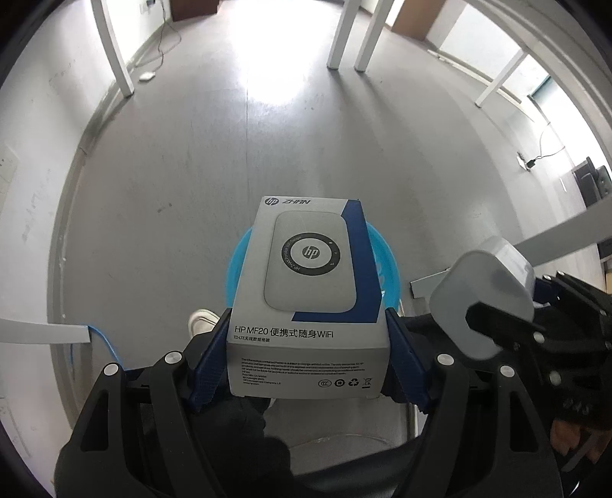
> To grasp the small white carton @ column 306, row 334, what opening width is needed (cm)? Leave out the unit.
7.3
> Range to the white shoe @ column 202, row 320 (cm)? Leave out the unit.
44.0
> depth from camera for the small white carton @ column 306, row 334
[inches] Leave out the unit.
3.9
